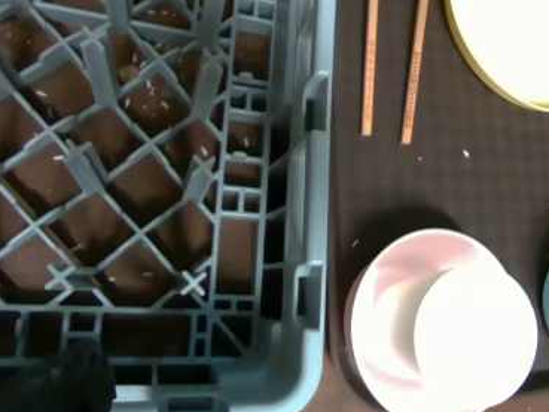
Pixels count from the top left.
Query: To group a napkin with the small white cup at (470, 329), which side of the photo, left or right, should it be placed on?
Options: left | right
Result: right
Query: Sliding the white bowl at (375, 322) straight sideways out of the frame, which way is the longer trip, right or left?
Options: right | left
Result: left
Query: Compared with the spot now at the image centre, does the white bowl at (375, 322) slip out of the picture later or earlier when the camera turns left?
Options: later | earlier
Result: earlier
